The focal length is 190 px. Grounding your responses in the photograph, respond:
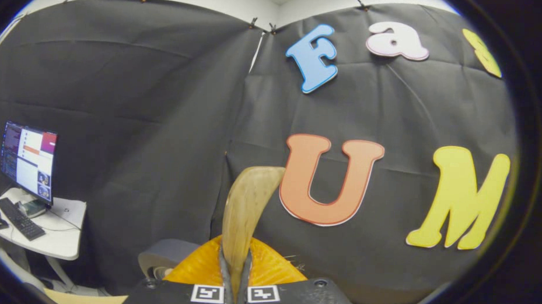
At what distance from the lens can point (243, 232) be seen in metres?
0.097

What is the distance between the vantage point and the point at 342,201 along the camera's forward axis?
49.8 centimetres

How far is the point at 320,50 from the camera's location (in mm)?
675

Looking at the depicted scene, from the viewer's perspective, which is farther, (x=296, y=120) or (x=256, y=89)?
(x=256, y=89)

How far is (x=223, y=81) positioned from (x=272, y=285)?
951mm

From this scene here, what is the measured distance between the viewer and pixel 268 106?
0.793m

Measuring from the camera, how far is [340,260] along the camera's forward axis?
0.439m

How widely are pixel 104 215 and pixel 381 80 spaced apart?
133.6cm

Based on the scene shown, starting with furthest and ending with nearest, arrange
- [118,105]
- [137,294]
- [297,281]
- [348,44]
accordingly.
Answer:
1. [118,105]
2. [348,44]
3. [297,281]
4. [137,294]

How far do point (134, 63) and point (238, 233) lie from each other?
1018 mm

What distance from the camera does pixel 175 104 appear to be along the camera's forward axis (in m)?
0.865

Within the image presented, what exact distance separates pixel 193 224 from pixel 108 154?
596 millimetres

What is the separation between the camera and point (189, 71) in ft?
2.779

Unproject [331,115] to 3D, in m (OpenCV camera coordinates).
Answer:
(0.198, -0.135, 0.590)

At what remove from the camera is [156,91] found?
2.600 feet

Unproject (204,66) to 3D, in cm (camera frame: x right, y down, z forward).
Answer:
(-32.1, -51.8, 87.4)

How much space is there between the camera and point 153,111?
816mm

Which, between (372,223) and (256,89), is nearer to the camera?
(372,223)

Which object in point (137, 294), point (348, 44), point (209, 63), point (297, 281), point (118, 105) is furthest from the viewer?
point (209, 63)

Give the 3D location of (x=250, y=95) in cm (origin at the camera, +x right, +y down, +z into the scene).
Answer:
(-8.8, -31.1, 88.4)

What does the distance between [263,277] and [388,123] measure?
0.540 metres

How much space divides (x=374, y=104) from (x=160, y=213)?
1008 millimetres

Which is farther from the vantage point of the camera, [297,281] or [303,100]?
[303,100]
